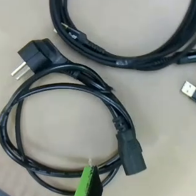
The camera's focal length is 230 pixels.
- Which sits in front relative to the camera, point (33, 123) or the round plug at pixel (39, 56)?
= round plug at pixel (39, 56)
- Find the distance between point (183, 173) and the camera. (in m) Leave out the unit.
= 0.251
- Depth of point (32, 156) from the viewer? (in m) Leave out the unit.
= 0.281
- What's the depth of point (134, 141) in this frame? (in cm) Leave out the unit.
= 22.2
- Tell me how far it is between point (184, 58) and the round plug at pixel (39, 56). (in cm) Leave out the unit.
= 14.2
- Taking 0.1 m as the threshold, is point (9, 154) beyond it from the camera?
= yes
